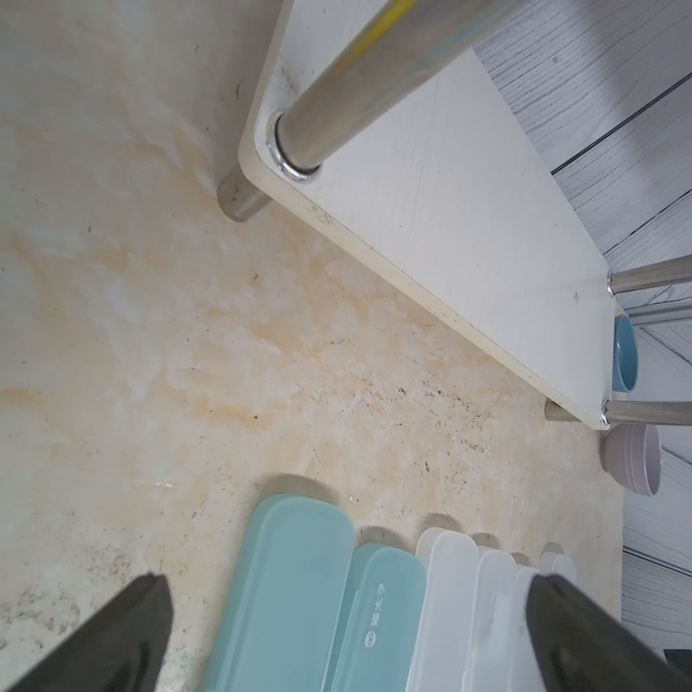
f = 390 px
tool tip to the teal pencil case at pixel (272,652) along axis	6.4 centimetres
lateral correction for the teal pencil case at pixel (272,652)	Left
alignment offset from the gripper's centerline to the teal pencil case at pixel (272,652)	Left 3.7 centimetres, down 14.2 centimetres
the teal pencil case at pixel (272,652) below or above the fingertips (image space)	Below
